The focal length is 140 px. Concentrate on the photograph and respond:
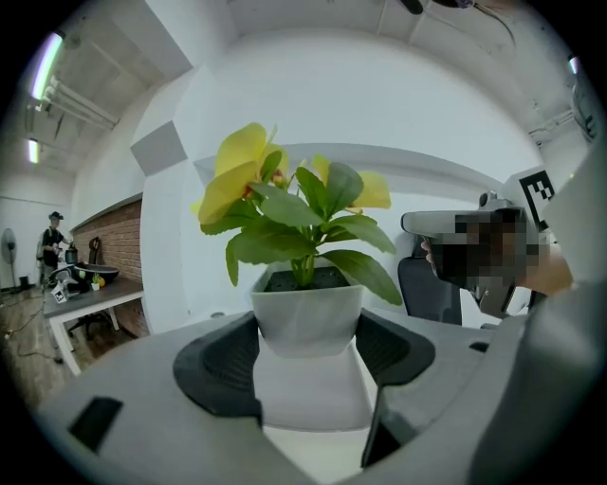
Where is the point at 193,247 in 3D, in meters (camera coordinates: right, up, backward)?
(-0.544, -0.031, -0.593)

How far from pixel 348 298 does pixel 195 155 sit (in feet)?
2.88

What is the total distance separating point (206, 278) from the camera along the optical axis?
2.191 ft

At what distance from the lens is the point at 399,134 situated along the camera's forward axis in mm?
509

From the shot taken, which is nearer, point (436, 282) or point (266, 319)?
point (266, 319)

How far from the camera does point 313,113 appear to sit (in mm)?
527

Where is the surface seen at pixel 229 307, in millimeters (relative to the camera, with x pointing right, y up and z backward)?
(-376, -327, -624)

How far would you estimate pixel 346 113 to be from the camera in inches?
20.48

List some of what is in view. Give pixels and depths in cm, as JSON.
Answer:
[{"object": "potted flower", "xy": [305, 314], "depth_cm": 6.6}]

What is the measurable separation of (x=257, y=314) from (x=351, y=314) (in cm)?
5.0

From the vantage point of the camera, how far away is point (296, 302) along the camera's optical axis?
65 millimetres

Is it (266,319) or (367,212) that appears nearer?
(266,319)

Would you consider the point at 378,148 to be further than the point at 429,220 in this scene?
Yes

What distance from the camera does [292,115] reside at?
20.89 inches

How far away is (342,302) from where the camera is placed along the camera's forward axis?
0.07 metres

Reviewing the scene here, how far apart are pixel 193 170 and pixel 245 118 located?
0.36 metres

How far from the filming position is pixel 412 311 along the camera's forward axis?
460mm

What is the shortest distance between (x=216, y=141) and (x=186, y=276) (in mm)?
656
